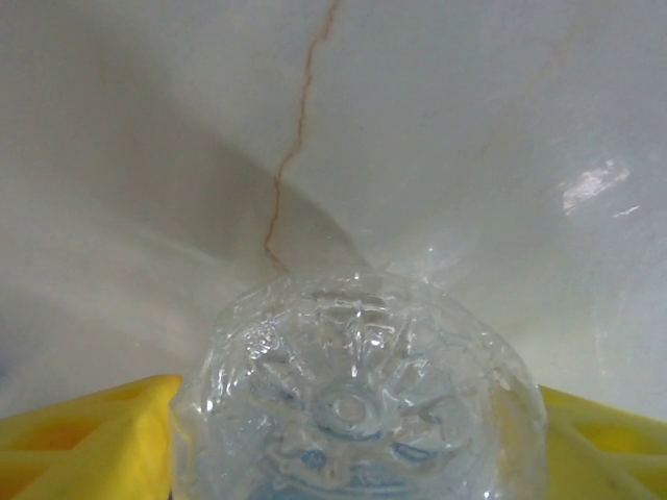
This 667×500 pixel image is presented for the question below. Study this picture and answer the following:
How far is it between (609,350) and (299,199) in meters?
0.08

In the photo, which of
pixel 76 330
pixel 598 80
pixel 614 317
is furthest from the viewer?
pixel 76 330

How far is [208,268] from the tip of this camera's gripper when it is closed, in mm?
43

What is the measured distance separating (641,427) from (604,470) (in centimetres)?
1.9

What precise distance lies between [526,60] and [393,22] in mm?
24

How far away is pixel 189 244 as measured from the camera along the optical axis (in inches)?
3.84

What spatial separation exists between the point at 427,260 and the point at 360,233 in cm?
1.6

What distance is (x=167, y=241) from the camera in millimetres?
98

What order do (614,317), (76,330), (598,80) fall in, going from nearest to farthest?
(598,80) < (614,317) < (76,330)

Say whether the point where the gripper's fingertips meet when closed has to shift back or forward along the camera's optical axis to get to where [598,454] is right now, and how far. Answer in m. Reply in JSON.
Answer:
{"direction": "back", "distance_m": 0.034}

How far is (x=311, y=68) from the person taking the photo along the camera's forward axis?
74 millimetres

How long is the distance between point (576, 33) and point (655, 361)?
0.260 ft

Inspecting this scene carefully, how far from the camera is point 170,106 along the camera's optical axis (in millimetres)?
81

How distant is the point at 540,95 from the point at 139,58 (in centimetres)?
7.4

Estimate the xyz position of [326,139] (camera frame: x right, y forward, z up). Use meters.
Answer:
(-0.001, 0.081, 0.022)

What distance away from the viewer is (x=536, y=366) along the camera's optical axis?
0.10m

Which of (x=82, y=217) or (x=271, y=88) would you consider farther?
(x=82, y=217)

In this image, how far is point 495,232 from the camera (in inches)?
3.39

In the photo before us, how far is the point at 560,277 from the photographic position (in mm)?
89

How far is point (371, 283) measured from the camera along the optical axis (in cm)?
9.3

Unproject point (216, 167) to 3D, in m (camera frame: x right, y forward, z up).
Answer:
(-0.024, 0.087, 0.018)

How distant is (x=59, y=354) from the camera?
0.409 feet

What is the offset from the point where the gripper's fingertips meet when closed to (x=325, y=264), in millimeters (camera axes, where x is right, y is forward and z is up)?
(-3, 1, 30)

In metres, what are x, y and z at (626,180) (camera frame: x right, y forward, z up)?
(0.056, 0.077, 0.013)

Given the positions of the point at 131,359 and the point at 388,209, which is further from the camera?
the point at 131,359

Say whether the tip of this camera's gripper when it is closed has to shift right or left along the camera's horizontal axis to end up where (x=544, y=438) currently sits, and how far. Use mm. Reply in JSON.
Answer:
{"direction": "right", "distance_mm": 35}
